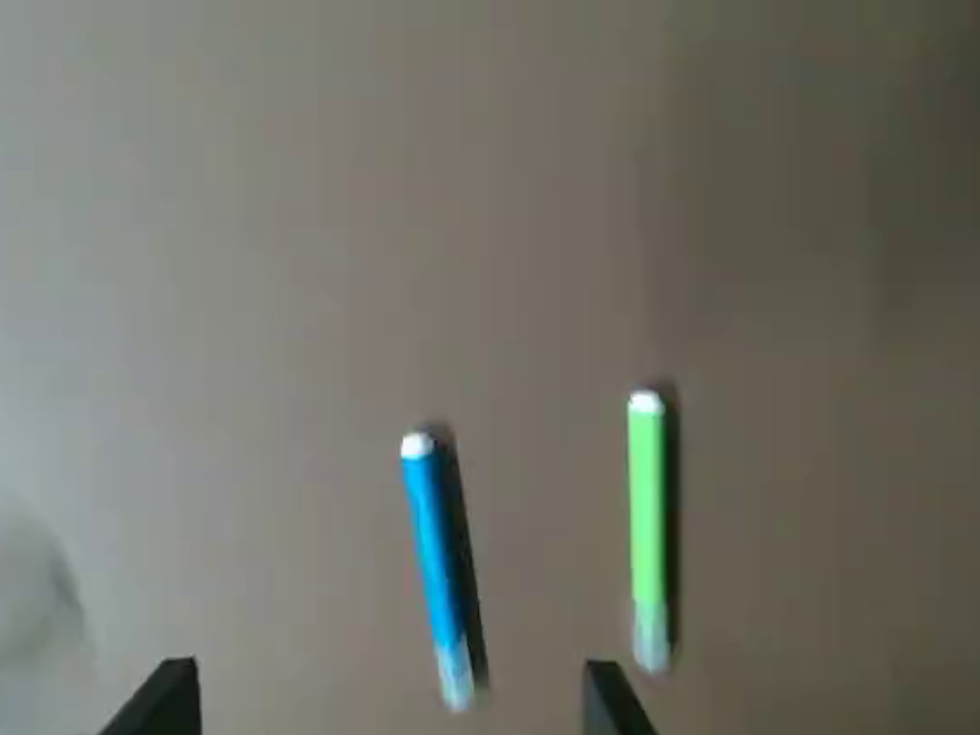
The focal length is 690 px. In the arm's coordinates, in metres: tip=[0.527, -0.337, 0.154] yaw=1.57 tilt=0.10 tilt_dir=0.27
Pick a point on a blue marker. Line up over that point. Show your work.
Blue marker: pixel (421, 460)
Going straight down, the gripper lands at: (406, 488)
Error right in the picture ≈ 0.007 m
Error up in the picture ≈ 0.013 m
Picture right, in the arm's axes = (cos(yaw), sin(yaw)) = (cos(1.57), sin(1.57)) = (0.001, 1.000)
Picture up, in the arm's axes = (-sin(yaw), cos(yaw)) = (-1.000, 0.001)
Move = error right * picture right + error up * picture up = 0.007 * (0.001, 1.000) + 0.013 * (-1.000, 0.001) = (-0.013, 0.007) m
Target = tip + move = (0.527, -0.337) + (-0.013, 0.007) = (0.514, -0.330) m
Distance to move = sqrt((-0.013)^2 + 0.007^2) = 0.015 m
Lined up before the move (within 0.02 m)? 0.015 < 0.02, so yes
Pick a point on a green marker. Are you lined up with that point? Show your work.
Green marker: pixel (647, 407)
Going straight down, the gripper lands at: (406, 488)
Error right in the picture ≈ 0.102 m
Error up in the picture ≈ 0.034 m
Picture right, in the arm's axes = (cos(yaw), sin(yaw)) = (cos(1.57), sin(1.57)) = (0.001, 1.000)
Picture up, in the arm's axes = (-sin(yaw), cos(yaw)) = (-1.000, 0.001)
Move = error right * picture right + error up * picture up = 0.102 * (0.001, 1.000) + 0.034 * (-1.000, 0.001) = (-0.034, 0.102) m
Target = tip + move = (0.527, -0.337) + (-0.034, 0.102) = (0.493, -0.235) m
Distance to move = sqrt((-0.034)^2 + 0.102^2) = 0.108 m
Lined up (within 0.02 m)? 0.108 >= 0.02, so no
